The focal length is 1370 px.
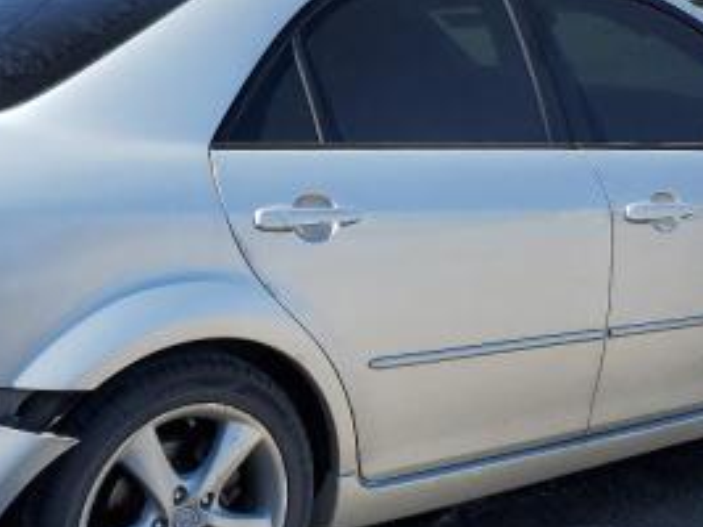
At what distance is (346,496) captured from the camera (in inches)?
123

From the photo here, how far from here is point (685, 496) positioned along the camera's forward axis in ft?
13.5

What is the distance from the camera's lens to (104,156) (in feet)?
8.89

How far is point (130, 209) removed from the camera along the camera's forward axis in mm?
2684

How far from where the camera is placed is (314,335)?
292 cm

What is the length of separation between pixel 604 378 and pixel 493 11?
97 cm

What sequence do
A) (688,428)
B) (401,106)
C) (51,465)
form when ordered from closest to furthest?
(51,465) → (401,106) → (688,428)

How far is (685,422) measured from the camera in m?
3.86

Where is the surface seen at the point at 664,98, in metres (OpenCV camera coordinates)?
(0.85, -0.45, 3.82)

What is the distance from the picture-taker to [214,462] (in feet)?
9.40

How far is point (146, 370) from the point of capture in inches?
107

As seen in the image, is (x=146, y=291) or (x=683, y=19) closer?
(x=146, y=291)

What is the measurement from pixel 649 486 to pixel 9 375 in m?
2.30

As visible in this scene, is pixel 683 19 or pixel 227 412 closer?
pixel 227 412

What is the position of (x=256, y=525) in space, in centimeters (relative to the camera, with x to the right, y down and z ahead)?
(-21, 57, 296)

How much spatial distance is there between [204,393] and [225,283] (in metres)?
0.23

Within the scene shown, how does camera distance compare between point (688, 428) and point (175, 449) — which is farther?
point (688, 428)

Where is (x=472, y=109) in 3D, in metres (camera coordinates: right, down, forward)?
(0.29, -0.37, 3.35)

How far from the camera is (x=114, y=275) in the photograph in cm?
265

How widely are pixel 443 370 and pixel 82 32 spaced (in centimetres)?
111

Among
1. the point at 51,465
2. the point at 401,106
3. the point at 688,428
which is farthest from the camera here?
the point at 688,428

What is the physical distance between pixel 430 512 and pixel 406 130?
1.06 metres

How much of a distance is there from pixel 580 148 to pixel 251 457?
1.19 m
